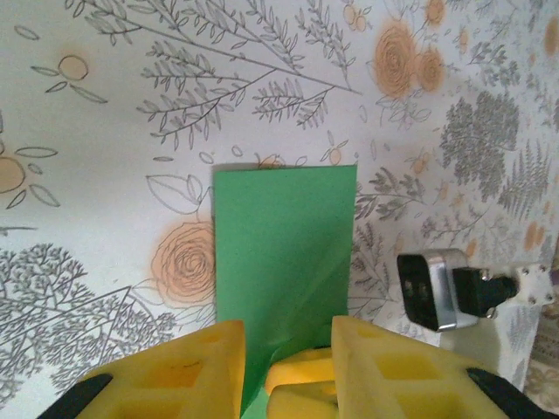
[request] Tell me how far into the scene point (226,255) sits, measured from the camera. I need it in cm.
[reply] 16cm
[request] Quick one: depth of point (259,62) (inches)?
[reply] 6in
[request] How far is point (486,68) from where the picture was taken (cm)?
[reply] 29cm
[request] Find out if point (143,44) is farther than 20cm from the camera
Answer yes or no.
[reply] No
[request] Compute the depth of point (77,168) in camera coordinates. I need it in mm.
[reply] 120mm
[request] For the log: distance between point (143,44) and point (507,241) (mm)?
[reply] 429mm
